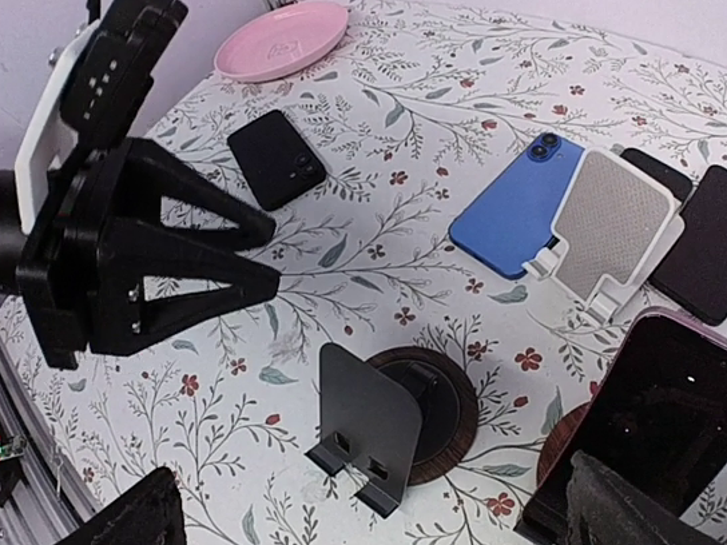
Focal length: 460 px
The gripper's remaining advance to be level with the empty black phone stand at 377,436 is 0.108 m.
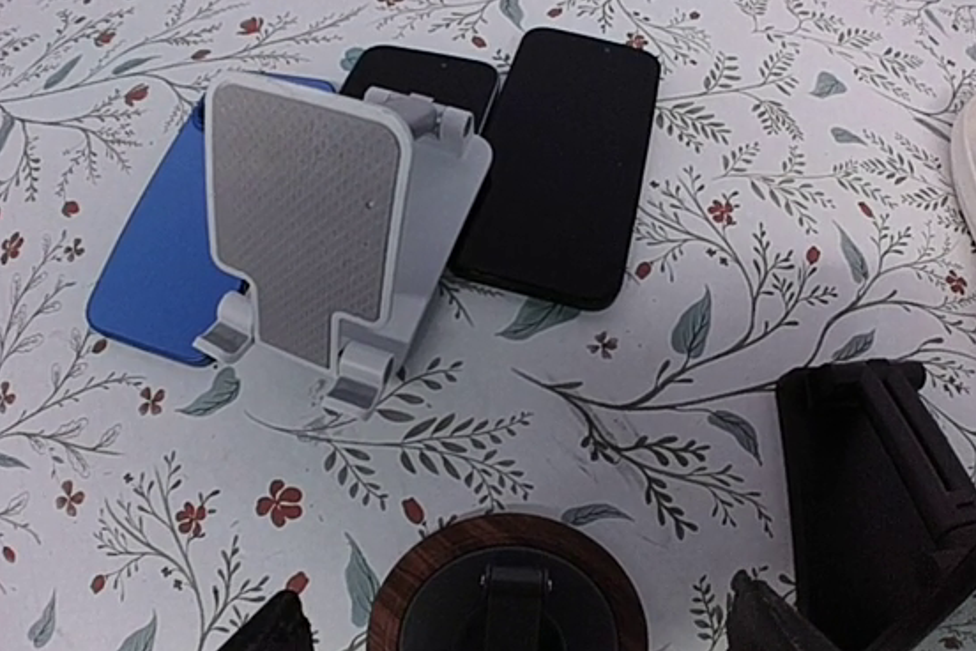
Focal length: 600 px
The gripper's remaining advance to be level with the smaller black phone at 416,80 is 0.221 m.
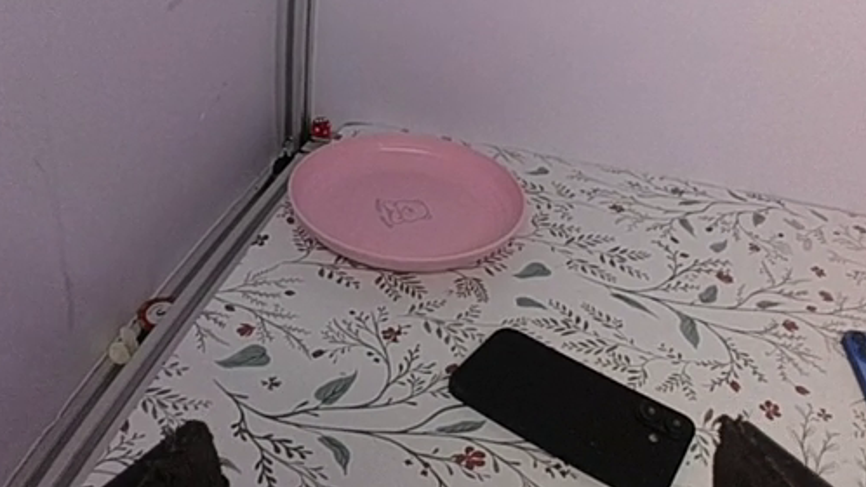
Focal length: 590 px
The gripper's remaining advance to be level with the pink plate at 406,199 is 0.392 m.
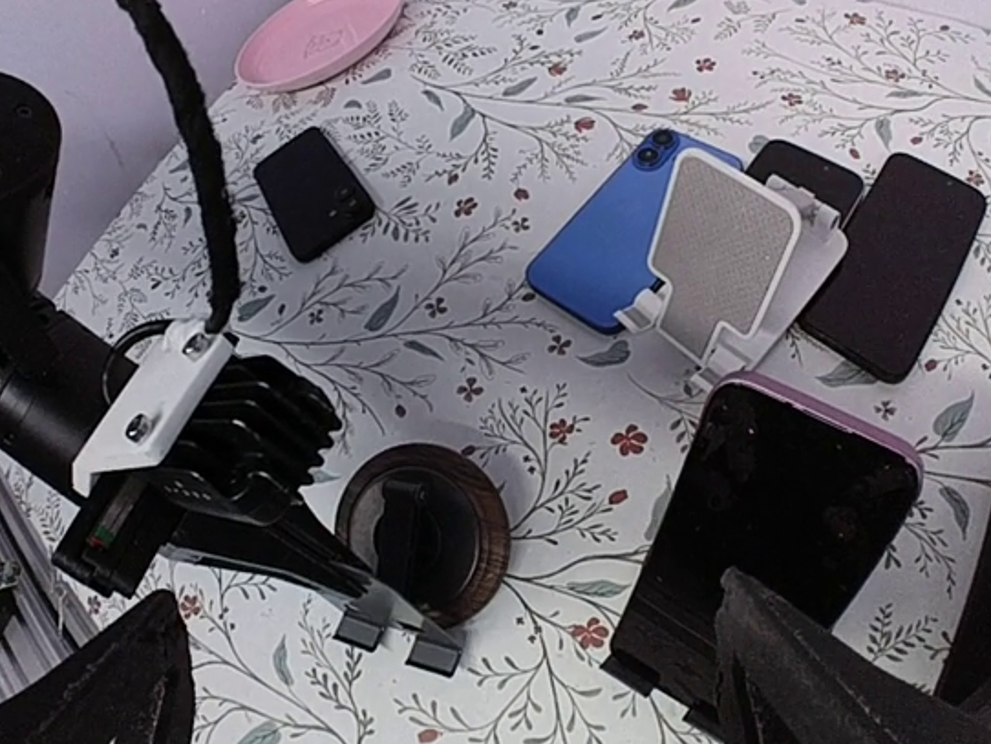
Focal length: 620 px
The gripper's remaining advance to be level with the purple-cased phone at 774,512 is 0.059 m.
